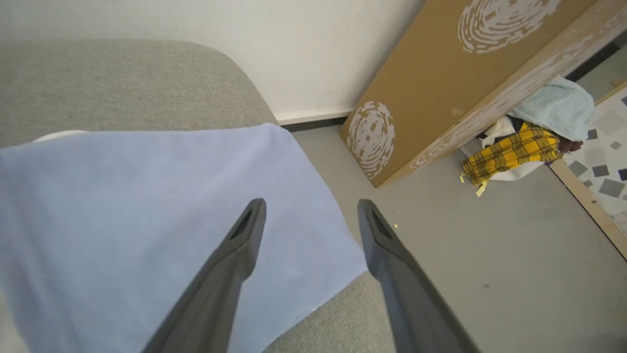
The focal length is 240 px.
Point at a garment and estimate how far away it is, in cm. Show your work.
Position in the image: (532, 145)
Opposite edges: (461, 166), (557, 135)
Size in pixels = sqrt((557 - 461)^2 + (166 - 135)^2) = 101 px
Actual size: about 40.6 cm
Distance = focal length * actual size / size in pixels = 240 * 40.6 / 101 = 96.5 cm
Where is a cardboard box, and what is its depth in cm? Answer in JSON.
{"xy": [482, 49], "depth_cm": 49.1}
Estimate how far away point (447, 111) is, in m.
0.584
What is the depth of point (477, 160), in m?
1.050
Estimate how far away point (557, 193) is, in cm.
130.5
